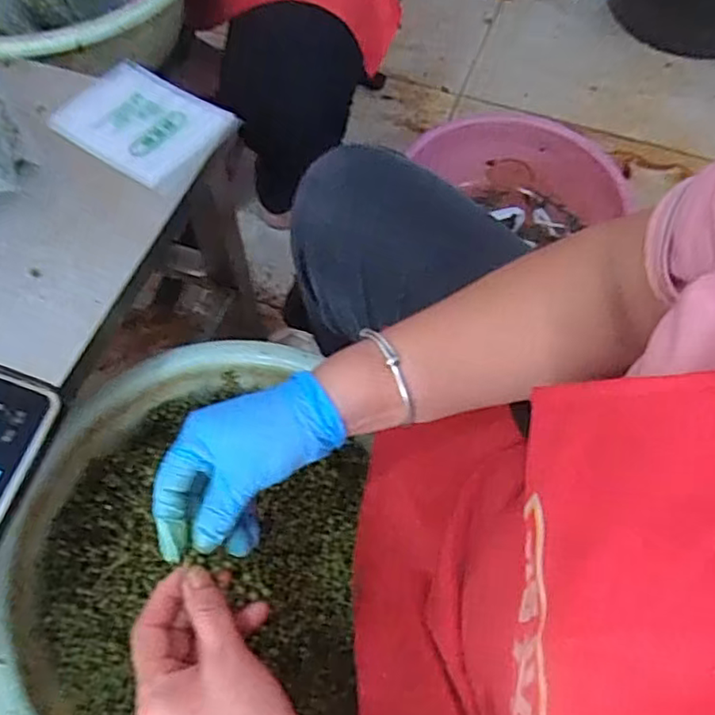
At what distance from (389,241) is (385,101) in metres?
0.84

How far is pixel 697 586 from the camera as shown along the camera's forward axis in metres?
0.21

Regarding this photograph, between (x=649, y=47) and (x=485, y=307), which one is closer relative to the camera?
(x=485, y=307)

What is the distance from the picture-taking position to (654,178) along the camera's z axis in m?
1.20

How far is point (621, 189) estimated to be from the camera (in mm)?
1148

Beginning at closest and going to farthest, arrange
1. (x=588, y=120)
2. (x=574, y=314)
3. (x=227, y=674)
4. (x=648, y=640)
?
1. (x=648, y=640)
2. (x=227, y=674)
3. (x=574, y=314)
4. (x=588, y=120)

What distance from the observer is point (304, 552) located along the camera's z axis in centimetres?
54.4

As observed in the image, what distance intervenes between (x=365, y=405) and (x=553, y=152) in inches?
34.09

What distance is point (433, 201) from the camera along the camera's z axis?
1.688ft

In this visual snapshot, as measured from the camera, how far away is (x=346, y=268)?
20.74 inches

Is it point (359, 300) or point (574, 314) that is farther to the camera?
point (359, 300)

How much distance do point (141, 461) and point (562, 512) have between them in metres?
0.42

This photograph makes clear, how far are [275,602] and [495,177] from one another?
85.9 centimetres

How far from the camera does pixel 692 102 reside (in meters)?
1.36

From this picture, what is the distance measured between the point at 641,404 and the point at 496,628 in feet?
0.68

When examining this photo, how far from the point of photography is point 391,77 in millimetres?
1276

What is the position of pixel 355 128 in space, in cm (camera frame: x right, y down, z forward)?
(-0.4, -44.1, 121.4)

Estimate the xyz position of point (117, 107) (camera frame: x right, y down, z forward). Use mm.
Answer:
(-228, -238, 594)

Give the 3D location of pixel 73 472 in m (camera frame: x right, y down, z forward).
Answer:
(-0.263, 0.107, 0.583)

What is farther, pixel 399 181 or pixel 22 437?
pixel 399 181

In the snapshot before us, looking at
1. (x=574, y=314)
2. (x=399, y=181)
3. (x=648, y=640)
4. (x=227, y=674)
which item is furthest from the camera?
(x=399, y=181)

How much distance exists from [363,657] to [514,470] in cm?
17.1

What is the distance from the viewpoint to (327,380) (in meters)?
0.38
